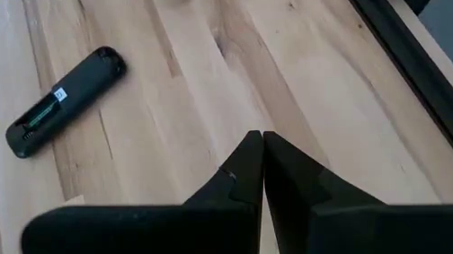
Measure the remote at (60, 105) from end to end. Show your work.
Actual span ≈ 13.6 cm
Edge pixels: (12, 149), (119, 54)
Span in the image = √((119 - 12)² + (149 - 54)²) = 143 px
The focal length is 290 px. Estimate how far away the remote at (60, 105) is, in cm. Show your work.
Depth = focal length · actual span / span in the image = 290 · 13.6 / 143 = 27.6 cm
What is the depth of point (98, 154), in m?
0.283
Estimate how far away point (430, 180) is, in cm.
23.1
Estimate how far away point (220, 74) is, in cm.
28.8
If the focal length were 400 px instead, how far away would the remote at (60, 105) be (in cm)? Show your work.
Depth = focal length · actual span / span in the image = 400 · 13.6 / 143 = 38.0 cm
